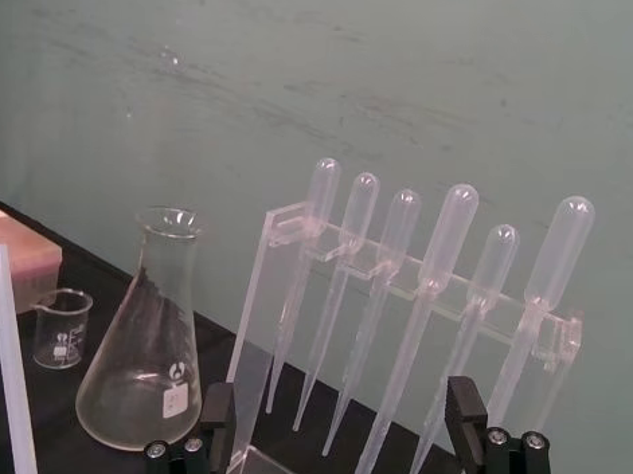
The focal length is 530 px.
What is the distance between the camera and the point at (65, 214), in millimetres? Maybe 1009 millimetres.
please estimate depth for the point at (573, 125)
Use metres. About 0.575 metres from the camera.
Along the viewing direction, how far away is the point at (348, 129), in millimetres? 698 millimetres, roughly.
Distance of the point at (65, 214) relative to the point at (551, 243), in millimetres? Close to 976 millimetres.
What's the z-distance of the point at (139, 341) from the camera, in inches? Close to 13.0 inches.
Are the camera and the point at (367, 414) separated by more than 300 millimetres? Yes.
